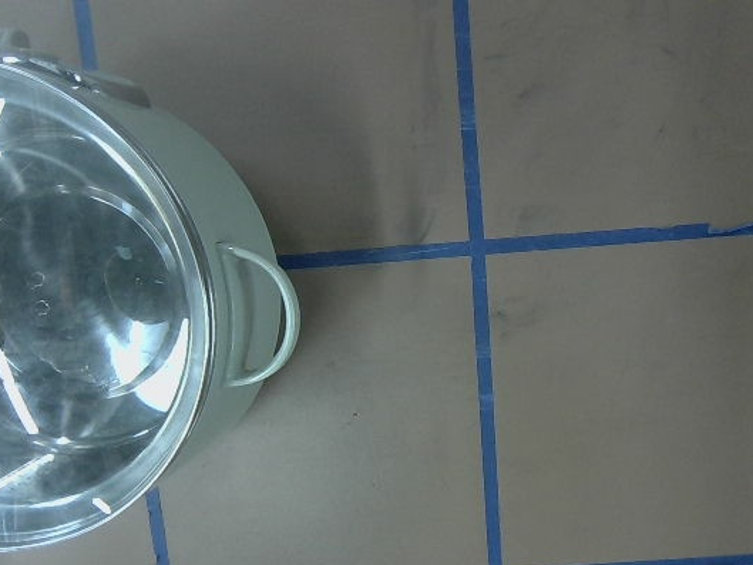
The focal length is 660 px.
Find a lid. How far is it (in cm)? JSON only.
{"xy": [97, 292], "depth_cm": 40.8}
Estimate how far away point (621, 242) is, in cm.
43.6
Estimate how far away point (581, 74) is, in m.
0.418
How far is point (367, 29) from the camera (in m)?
0.416
